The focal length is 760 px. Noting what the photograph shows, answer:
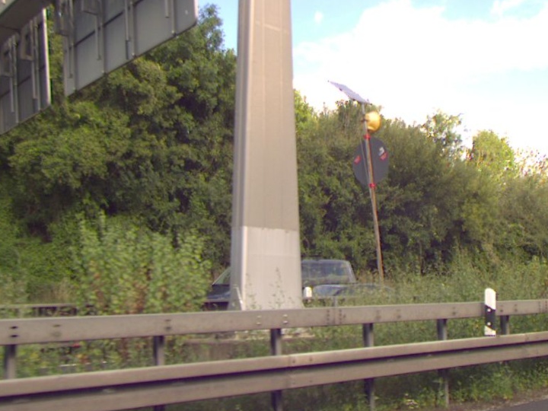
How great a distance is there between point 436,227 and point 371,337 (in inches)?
1165

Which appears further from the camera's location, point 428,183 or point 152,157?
point 428,183

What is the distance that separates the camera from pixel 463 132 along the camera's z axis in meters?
70.7

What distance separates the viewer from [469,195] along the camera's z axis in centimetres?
3880

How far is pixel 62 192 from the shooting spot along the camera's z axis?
90.9ft

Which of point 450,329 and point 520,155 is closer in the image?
point 450,329

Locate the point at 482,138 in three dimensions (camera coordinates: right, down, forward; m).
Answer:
(20.49, -6.19, 74.82)

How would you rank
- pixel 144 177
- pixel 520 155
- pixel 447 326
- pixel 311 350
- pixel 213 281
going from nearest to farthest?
1. pixel 311 350
2. pixel 213 281
3. pixel 447 326
4. pixel 144 177
5. pixel 520 155

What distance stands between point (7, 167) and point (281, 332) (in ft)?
85.0

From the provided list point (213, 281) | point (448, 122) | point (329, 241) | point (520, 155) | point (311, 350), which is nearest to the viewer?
point (311, 350)

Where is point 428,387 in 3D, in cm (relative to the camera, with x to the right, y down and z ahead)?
(183, 208, 883)

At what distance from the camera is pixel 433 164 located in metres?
36.9

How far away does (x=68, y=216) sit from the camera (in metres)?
27.2

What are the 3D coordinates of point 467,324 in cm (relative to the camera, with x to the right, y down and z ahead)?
(254, 150, 978)

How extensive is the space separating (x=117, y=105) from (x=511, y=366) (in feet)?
68.9

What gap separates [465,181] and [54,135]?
21.1 metres

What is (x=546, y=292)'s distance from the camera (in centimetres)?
1201

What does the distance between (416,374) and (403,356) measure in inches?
48.7

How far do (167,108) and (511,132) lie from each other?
54.3 meters

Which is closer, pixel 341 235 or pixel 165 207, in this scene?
pixel 165 207

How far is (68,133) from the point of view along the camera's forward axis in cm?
2757

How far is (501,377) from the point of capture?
9.22 meters

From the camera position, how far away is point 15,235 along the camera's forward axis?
29.1m
